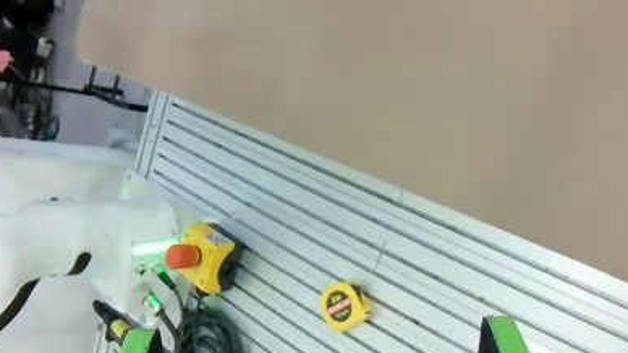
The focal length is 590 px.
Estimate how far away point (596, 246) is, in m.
0.423
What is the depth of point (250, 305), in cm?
83.8
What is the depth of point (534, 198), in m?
0.457
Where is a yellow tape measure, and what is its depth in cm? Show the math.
Location: (343, 306)
Edges: (334, 284), (355, 326)
Size in pixels = √((355 - 334)² + (326 - 284)²) = 47 px
True size ≈ 5.9 cm
Distance from the camera = focal length × true size / size in pixels = 590 × 5.9 / 47 = 74.1 cm
